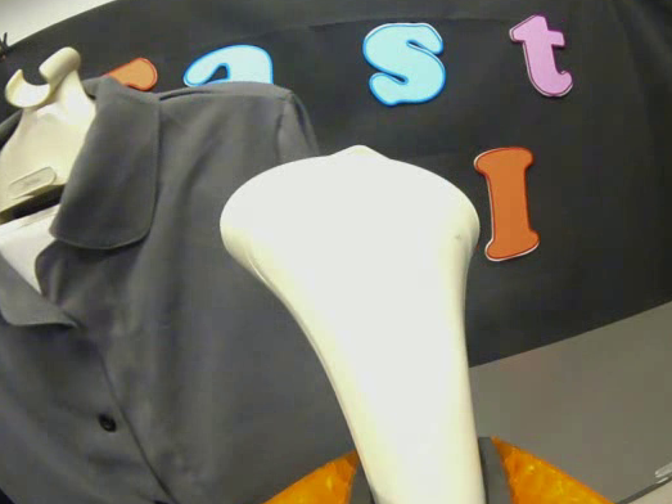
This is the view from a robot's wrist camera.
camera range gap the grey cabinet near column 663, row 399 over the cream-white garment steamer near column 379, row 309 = 21 centimetres.
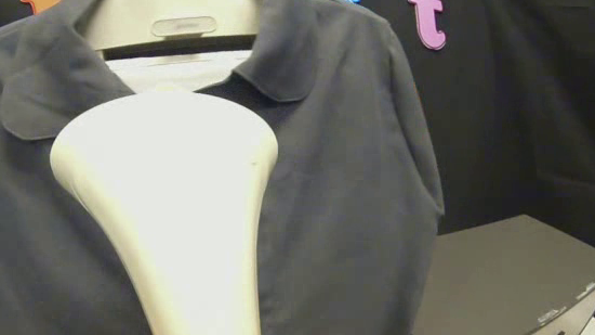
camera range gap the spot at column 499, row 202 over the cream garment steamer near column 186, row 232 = 140 centimetres.
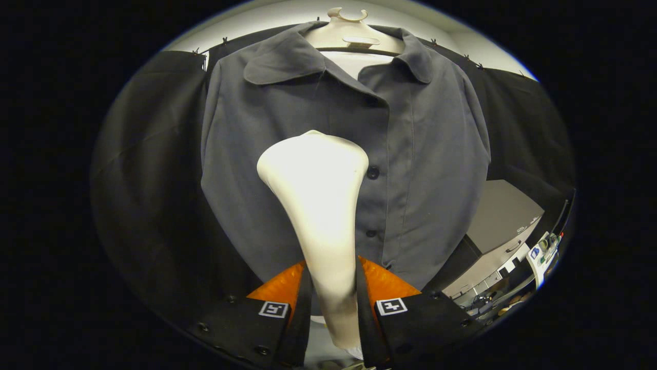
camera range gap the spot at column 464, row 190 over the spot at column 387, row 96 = 7 centimetres.
